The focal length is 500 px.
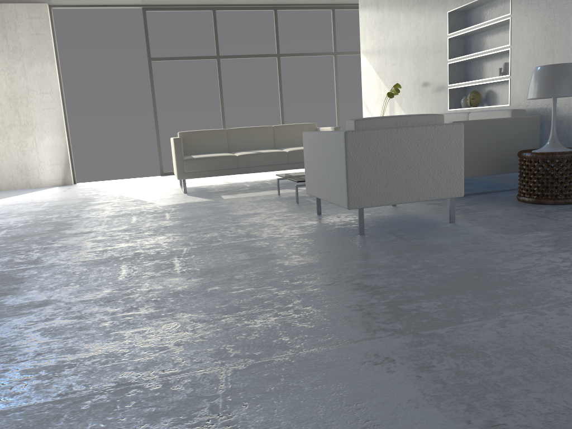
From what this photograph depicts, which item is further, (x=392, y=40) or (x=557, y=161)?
(x=392, y=40)

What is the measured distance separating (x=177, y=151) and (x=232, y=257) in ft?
9.70

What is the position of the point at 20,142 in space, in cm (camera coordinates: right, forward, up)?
(-372, 695, 101)

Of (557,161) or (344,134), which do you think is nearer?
(344,134)

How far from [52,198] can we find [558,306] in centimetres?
539

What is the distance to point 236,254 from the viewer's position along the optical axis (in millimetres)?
2581

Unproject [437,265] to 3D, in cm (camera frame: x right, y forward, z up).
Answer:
(66, 218, -22)

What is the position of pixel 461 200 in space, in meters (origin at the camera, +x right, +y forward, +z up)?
(1.33, 3.74, 0.10)

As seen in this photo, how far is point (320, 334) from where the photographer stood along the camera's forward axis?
1539 mm

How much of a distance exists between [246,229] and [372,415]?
2.19 metres

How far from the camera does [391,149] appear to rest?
2.79m

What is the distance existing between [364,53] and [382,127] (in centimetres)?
459

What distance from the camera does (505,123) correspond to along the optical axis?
3874 mm

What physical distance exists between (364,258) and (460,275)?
1.58 feet

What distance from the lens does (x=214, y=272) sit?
7.52 feet

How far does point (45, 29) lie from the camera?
6.81 meters

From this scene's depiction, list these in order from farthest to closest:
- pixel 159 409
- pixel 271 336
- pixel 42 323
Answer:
pixel 42 323, pixel 271 336, pixel 159 409

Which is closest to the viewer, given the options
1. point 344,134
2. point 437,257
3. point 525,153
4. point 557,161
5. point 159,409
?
point 159,409

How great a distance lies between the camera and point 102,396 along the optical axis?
1260 mm

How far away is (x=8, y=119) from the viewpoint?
6.87m

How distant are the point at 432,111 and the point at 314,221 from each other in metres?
2.87

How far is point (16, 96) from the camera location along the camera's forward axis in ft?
22.5
